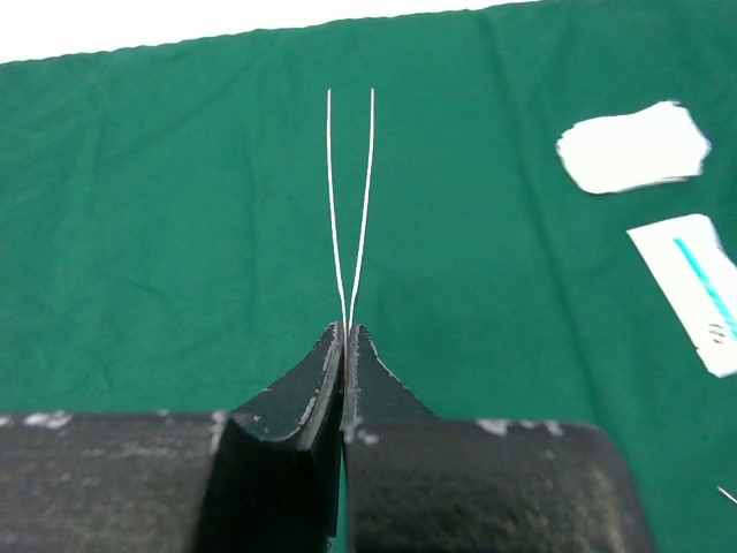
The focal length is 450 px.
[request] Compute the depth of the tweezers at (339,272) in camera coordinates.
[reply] Approximately 27 centimetres
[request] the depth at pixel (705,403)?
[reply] Approximately 23 centimetres
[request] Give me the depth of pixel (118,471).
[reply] Approximately 3 centimetres
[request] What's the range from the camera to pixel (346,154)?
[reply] Approximately 31 centimetres
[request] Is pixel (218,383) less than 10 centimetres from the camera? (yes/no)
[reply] No
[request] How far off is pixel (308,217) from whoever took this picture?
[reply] Approximately 29 centimetres
